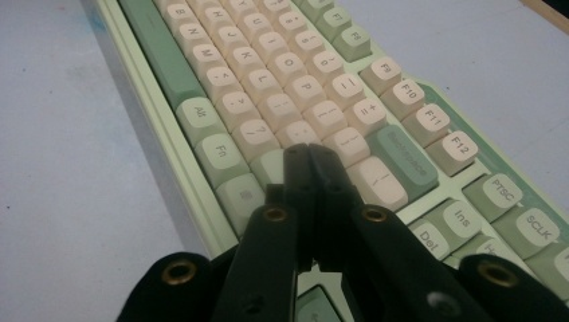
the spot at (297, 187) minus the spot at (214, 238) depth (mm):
-34
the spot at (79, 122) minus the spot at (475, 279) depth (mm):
98
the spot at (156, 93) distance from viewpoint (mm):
146
